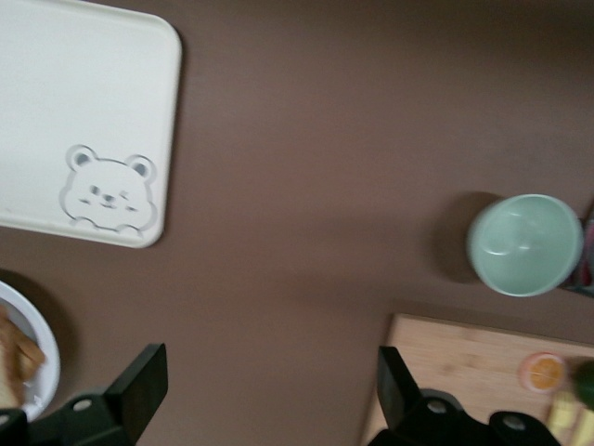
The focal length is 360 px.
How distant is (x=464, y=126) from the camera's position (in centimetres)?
43.1

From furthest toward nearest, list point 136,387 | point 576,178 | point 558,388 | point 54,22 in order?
point 558,388 → point 576,178 → point 54,22 → point 136,387

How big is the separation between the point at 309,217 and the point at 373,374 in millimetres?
235

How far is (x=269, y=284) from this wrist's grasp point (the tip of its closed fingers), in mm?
304

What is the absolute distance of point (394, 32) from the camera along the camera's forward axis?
0.41 m

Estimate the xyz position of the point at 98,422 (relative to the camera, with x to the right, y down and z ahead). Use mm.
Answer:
(-56, 55, 99)

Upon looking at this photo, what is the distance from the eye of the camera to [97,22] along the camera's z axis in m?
0.41

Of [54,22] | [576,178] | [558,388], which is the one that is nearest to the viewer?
[54,22]

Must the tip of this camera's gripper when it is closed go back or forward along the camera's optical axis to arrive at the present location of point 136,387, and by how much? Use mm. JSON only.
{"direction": "back", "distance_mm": 42}

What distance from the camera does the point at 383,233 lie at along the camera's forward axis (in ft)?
1.49

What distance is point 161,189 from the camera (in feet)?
1.44

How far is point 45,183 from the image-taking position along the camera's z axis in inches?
17.25

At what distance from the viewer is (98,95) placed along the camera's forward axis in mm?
419

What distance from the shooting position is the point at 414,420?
0.10 m

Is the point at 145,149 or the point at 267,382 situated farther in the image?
the point at 267,382

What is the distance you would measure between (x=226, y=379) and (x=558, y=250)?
1.470ft

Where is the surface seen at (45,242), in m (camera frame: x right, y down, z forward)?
(-0.324, 0.022, 0.454)

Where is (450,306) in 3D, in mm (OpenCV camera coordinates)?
(200, 108, 473)

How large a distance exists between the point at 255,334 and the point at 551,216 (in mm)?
389

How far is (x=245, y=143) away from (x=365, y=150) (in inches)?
5.72

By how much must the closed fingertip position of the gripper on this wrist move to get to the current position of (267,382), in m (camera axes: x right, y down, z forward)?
(-0.032, 0.156, 0.327)

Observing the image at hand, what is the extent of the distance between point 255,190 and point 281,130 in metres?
0.08

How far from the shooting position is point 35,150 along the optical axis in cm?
43.1

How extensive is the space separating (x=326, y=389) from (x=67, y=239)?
39.5 cm

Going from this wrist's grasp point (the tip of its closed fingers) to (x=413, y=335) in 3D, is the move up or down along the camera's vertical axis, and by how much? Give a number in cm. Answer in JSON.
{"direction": "down", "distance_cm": 8.6}

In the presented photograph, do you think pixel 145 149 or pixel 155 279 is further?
pixel 155 279

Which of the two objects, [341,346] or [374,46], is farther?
[341,346]
